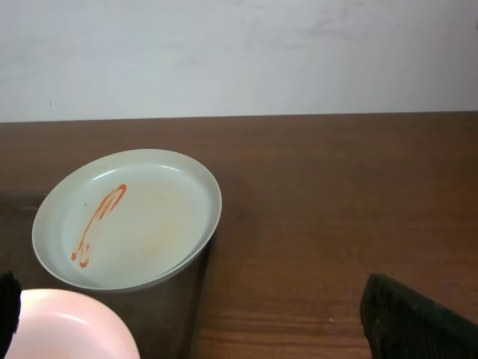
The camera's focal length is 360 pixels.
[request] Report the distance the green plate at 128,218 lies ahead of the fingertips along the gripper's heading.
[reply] 25.1 cm
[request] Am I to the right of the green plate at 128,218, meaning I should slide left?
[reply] yes
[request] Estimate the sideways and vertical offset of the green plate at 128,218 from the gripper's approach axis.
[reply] left by 6.6 cm, then down by 14.8 cm
